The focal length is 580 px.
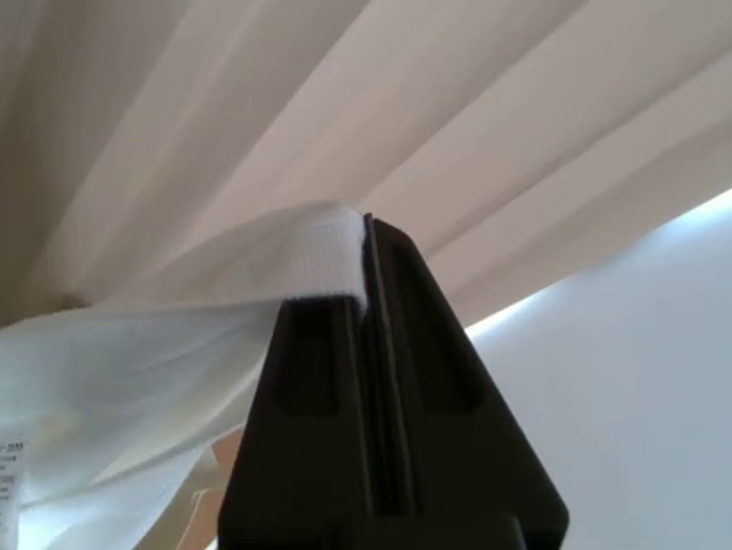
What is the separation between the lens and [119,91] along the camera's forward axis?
0.660 metres

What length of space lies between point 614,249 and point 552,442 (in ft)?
1.104

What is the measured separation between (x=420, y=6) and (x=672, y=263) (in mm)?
578

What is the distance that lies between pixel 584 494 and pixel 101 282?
90.0 cm

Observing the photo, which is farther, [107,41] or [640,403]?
[640,403]

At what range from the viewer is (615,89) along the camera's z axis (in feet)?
2.343

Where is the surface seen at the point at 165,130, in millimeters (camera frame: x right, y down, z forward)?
(-266, -191, 738)

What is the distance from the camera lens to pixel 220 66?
0.654 metres

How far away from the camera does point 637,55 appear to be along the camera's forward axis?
2.206ft

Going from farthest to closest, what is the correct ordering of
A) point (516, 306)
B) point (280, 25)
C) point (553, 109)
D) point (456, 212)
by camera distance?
point (516, 306) > point (456, 212) > point (553, 109) > point (280, 25)

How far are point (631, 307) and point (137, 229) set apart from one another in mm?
804

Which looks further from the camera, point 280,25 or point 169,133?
point 169,133

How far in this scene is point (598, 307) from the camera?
995 mm

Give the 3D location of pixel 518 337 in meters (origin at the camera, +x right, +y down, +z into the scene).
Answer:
(0.278, 0.117, 1.104)

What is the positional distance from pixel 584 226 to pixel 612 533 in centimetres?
45.7

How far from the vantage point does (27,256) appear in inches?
36.38

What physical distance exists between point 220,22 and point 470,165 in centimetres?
38.5

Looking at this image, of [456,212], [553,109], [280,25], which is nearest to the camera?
[280,25]

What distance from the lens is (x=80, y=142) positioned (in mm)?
729

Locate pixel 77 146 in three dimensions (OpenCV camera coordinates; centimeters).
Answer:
(-38.7, -17.2, 73.5)

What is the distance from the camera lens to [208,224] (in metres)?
0.870

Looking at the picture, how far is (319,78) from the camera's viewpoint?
66.2 cm
